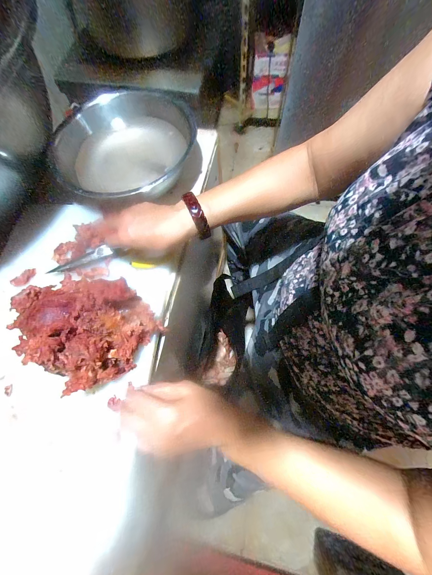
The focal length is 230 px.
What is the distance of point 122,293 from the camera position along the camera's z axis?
328mm

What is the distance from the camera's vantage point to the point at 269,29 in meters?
0.97

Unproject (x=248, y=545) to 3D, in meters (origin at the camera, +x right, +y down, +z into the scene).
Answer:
(0.120, 0.945, 0.841)

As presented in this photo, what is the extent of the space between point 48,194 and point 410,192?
54.6cm

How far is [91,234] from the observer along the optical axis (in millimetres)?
416

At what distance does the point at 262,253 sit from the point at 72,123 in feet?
1.57

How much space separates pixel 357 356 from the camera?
205 mm

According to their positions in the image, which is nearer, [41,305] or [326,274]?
[326,274]

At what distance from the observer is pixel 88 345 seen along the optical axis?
27.7cm

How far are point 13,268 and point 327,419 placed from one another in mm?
590

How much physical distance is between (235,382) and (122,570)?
0.44 meters

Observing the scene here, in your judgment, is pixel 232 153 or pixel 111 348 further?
pixel 232 153

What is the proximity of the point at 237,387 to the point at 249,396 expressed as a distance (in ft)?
0.10

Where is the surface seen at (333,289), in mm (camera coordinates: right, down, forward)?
(119, 2, 233)

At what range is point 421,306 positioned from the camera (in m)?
0.16

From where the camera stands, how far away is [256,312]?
1.675 ft

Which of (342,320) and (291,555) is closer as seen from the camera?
(342,320)

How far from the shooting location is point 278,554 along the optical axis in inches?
32.15

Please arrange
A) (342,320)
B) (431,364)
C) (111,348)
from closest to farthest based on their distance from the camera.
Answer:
(431,364) < (342,320) < (111,348)

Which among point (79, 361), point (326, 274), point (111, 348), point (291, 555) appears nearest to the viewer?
point (326, 274)

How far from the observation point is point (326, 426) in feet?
1.13

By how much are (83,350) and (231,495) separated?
1.230 feet

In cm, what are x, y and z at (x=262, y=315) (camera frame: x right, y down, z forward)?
(9.9, 6.2, 49.5)
